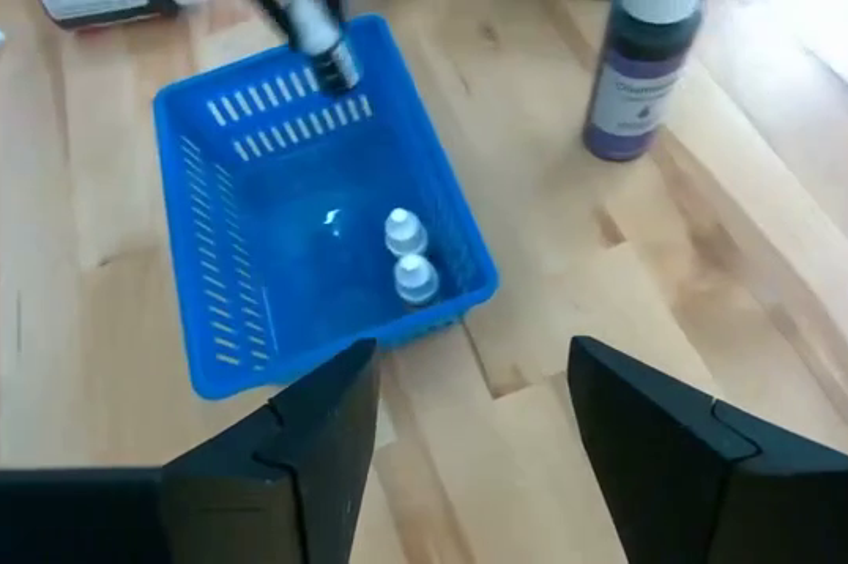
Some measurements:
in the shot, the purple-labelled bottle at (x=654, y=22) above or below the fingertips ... above
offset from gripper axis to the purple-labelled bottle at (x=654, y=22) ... 2.7 inches to the right, 3.0 inches up
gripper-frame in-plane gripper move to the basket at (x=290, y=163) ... 3.6 inches to the left, 0.6 inches up
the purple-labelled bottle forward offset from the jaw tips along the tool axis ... 4.3 inches
